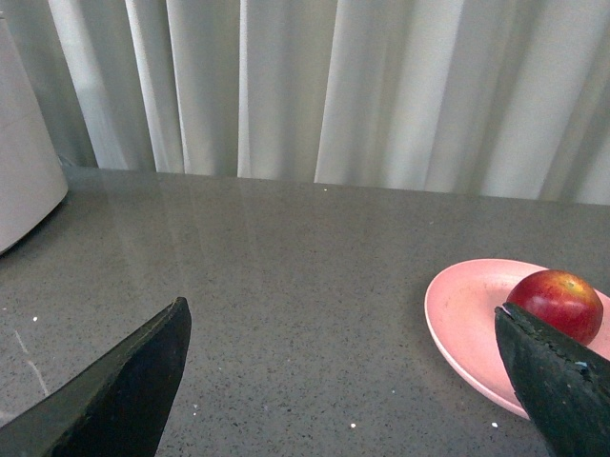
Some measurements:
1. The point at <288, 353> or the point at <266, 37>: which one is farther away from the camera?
point at <266, 37>
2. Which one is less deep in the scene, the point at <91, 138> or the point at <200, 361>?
point at <200, 361>
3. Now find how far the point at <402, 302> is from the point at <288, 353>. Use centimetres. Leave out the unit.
15.3
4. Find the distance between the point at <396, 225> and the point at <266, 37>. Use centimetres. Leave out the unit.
36.1
